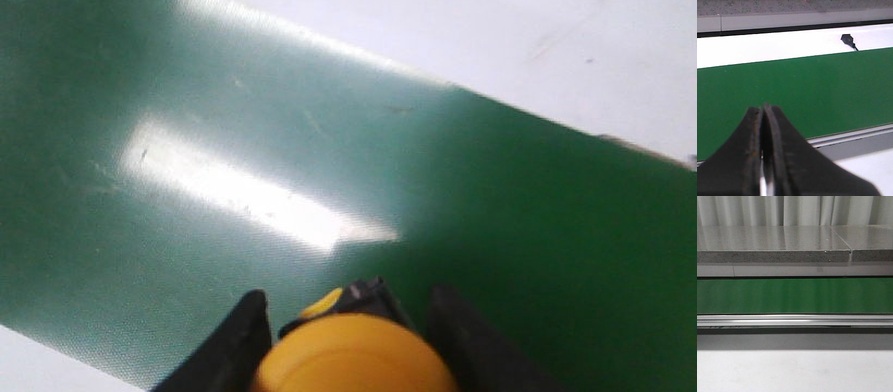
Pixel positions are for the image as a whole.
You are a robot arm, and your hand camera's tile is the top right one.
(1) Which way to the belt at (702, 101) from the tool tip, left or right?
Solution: left
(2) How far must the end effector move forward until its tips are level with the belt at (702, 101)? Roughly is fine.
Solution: 0.20 m
